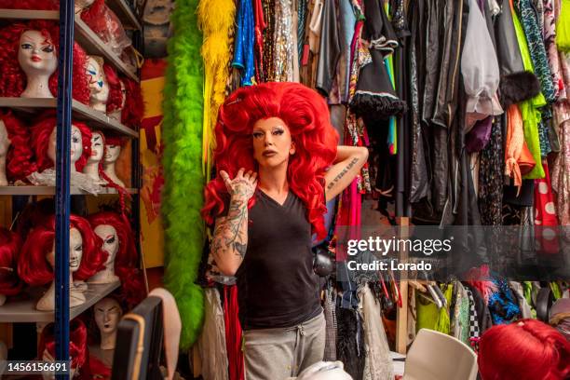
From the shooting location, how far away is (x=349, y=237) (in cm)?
228

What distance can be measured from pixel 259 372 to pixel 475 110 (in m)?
1.81

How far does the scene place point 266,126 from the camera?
1.41 m

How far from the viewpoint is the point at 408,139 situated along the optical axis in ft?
7.37

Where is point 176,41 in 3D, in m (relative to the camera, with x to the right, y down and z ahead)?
(-0.61, -0.84, 2.18)

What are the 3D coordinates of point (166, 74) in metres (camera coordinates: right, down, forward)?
(-0.69, -0.67, 2.27)

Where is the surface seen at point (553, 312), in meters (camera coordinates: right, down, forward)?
(1.11, 0.51, 1.60)

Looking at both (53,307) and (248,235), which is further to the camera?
(53,307)

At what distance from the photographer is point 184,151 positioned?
2.06 metres

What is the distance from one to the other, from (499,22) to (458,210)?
1.18 meters

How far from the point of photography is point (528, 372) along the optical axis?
90cm

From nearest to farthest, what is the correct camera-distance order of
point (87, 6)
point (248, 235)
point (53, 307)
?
point (248, 235) < point (53, 307) < point (87, 6)

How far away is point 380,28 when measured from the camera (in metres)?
2.15

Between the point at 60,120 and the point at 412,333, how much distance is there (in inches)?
88.4

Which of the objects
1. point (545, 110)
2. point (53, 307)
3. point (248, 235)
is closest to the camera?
point (248, 235)

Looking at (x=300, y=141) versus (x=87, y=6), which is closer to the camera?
(x=300, y=141)

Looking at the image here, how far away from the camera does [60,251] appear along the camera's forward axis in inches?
62.3

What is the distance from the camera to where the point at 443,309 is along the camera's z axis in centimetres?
226

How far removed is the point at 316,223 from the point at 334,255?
28.5 inches

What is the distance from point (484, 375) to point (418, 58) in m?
1.84

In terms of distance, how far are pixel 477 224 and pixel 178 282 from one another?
1746mm

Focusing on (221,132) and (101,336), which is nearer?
(221,132)

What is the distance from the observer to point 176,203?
2.09 metres
